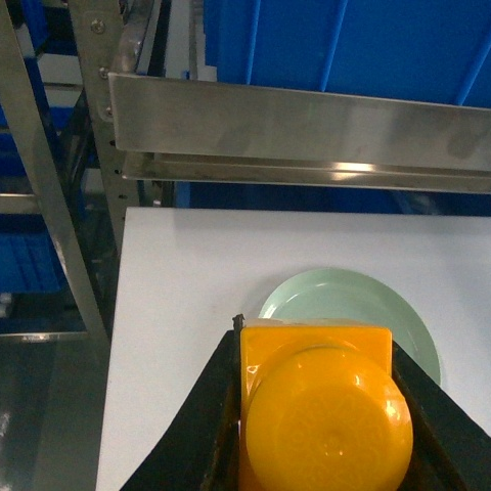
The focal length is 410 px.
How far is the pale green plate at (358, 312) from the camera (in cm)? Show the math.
True size ≈ 16.5 cm
Endpoints: (282, 284), (432, 341)
Size in pixels = √((432 - 282)² + (341 - 284)²) = 160 px
Depth = focal length · true size / size in pixels = 410 · 16.5 / 160 = 42.3 cm
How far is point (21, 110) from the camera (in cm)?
44.7
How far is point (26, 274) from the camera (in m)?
0.831
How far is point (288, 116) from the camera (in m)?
0.370
